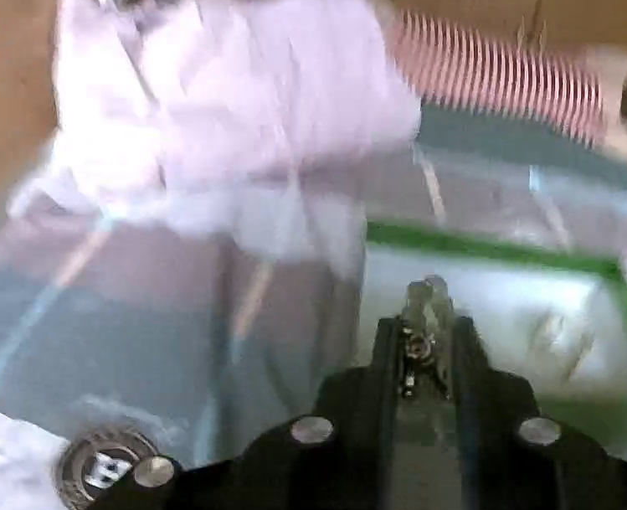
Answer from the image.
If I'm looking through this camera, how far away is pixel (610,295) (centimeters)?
46.9 centimeters
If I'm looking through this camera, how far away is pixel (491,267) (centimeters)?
50.3 centimeters
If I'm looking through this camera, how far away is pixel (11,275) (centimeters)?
44.9 centimeters
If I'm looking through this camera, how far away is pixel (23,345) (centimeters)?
38.8 centimeters
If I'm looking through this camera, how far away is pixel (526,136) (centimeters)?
95.4 centimeters
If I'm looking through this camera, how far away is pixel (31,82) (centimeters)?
54.3 centimeters
